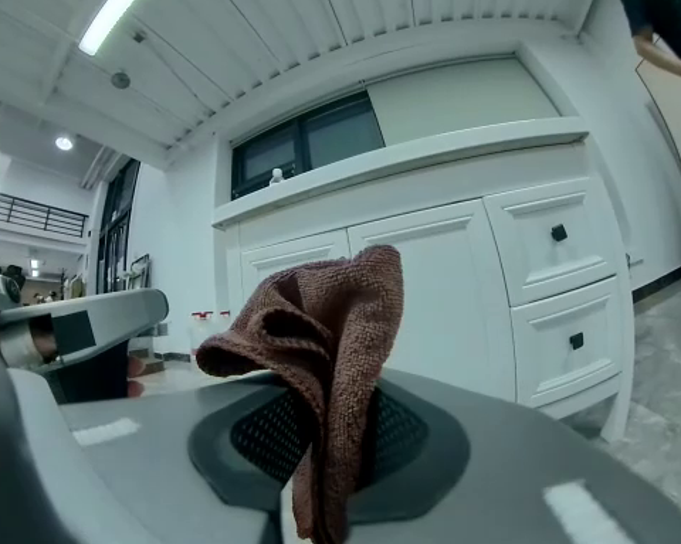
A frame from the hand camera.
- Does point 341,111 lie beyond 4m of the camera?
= No.
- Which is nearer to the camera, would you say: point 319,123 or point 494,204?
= point 494,204
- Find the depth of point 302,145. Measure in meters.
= 2.02
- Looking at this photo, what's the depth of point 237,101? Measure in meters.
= 1.96
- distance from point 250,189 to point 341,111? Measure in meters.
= 1.32
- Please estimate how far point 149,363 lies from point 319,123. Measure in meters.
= 3.03
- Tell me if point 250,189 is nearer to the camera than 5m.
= Yes.
